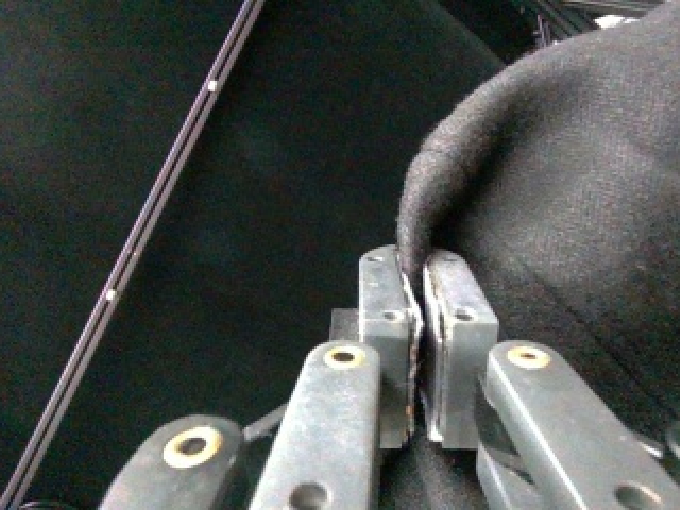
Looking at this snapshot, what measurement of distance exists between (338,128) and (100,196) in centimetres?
60.0

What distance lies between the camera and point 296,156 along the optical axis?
1214 mm

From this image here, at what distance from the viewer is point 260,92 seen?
1167 mm

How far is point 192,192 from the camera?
3.741 feet

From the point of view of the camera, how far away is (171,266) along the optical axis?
1145 mm

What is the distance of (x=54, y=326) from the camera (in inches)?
42.34

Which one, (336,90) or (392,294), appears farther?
(336,90)

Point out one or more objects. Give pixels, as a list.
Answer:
- hem (417, 228)

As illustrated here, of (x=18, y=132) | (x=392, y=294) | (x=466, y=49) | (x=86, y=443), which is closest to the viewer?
(x=392, y=294)

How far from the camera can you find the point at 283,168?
1.207 meters

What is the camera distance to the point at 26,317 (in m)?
1.057

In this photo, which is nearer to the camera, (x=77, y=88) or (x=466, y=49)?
(x=77, y=88)

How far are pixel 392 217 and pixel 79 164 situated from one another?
30.63 inches

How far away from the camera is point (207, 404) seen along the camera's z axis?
121.5 centimetres

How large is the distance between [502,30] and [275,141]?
2.737 ft

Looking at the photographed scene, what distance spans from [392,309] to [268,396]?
1.249m

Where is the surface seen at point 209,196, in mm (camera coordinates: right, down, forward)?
(-319, -144, 1155)

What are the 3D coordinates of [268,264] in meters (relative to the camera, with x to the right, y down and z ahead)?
(-0.184, 0.025, 1.222)
